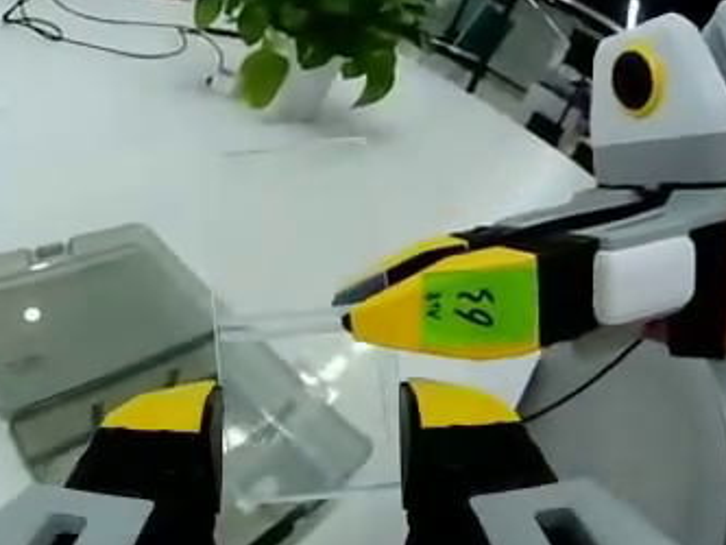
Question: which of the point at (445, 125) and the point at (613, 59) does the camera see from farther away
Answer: the point at (445, 125)

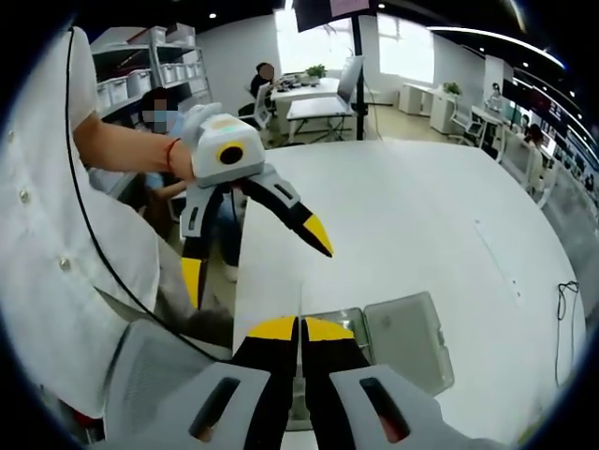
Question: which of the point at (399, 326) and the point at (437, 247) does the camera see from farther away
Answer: the point at (437, 247)

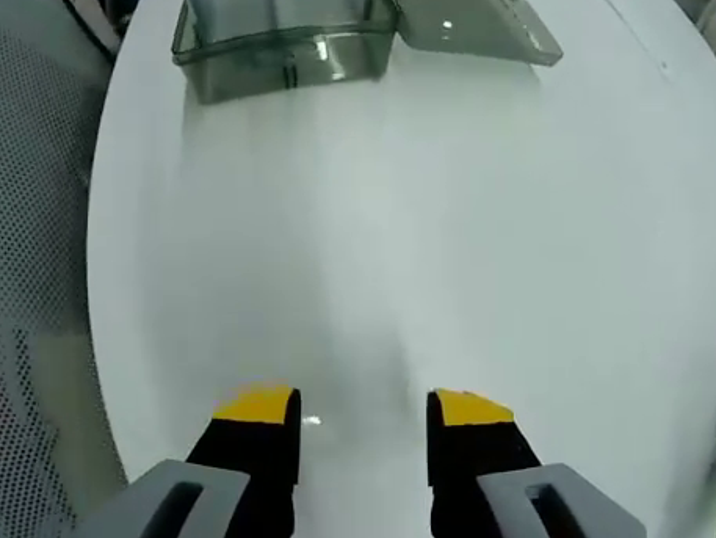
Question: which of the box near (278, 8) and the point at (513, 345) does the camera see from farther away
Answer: the box near (278, 8)

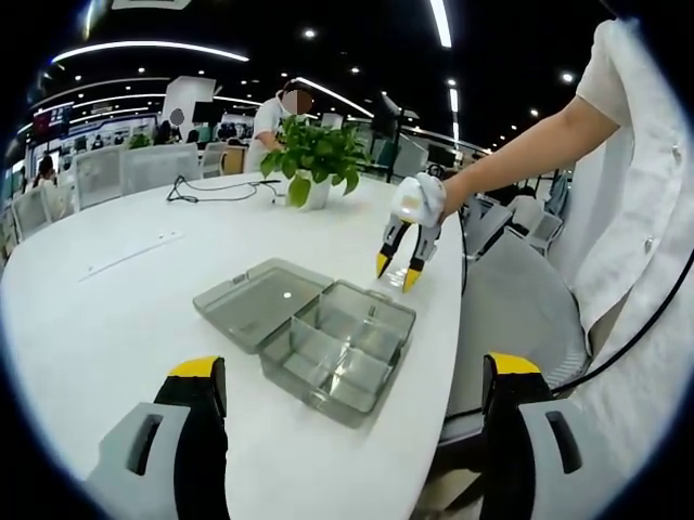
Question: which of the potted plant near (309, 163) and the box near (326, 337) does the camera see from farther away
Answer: the potted plant

